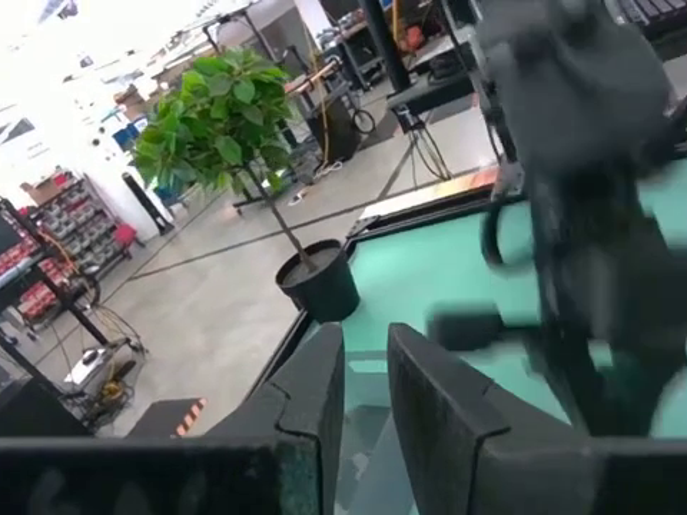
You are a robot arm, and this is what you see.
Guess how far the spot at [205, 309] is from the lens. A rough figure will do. 366 cm.
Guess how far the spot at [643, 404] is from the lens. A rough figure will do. 24 cm.
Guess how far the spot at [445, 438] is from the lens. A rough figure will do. 7 cm.
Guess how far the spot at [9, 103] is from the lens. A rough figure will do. 499 cm.
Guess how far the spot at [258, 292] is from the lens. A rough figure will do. 343 cm.
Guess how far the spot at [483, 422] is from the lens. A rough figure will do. 6 cm.
